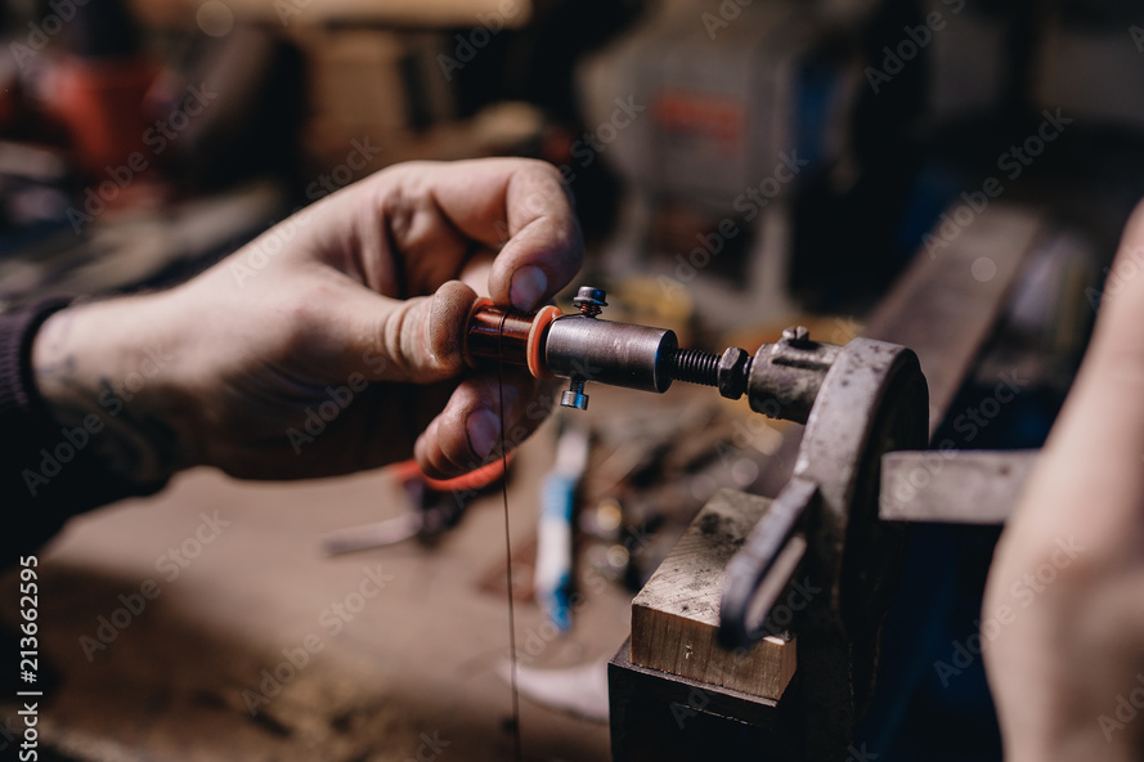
**Question:** How much jaw opening does the metal cylinder at [609, 352] require?
A: 1.9cm B: 3.7cm
**Answer:** A

**Question:** Estimate the wooden block at [695, 608]'s real width, not how big it looks in the image.
A: 7.0cm B: 4.7cm
**Answer:** B

**Question:** How long is it, the metal cylinder at [609, 352]?
A: 8.5cm B: 3.6cm C: 5.5cm D: 2.3cm
**Answer:** B

